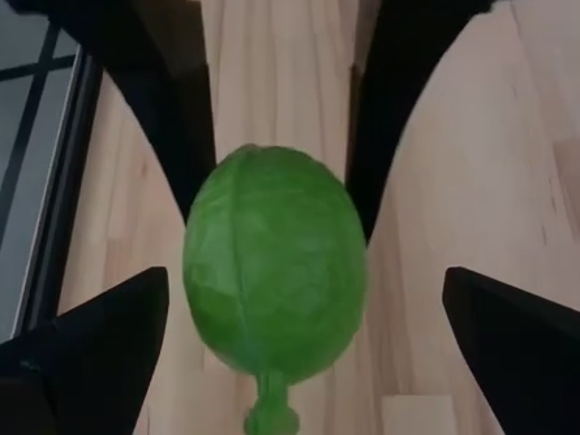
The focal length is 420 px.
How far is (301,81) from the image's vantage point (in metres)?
0.370

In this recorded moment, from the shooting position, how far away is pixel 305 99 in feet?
1.188

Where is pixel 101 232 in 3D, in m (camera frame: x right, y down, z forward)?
(-0.163, 0.013, 0.356)

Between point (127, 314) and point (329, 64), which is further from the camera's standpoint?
point (329, 64)

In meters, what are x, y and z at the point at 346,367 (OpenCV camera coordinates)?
(0.036, 0.098, 0.275)

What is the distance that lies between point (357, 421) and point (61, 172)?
317mm

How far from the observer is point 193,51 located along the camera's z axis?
121 millimetres

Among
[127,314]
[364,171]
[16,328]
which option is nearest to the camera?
[127,314]

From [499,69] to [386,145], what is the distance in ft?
0.930

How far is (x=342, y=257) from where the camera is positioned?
0.094 metres

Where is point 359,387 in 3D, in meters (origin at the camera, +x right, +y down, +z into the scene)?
(0.043, 0.108, 0.269)

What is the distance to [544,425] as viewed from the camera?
0.076 metres

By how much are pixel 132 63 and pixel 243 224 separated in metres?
0.046

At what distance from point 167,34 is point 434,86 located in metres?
0.286

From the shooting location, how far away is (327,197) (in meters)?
0.102

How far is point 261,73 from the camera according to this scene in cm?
38.4

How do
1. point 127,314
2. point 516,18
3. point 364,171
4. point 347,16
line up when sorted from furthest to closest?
1. point 347,16
2. point 516,18
3. point 364,171
4. point 127,314

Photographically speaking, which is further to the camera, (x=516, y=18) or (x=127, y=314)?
(x=516, y=18)

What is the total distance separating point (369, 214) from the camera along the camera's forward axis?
0.387 ft

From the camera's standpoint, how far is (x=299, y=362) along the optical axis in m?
0.088

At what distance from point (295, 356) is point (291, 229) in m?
0.026

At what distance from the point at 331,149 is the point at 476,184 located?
0.358 ft

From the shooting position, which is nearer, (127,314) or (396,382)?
(127,314)
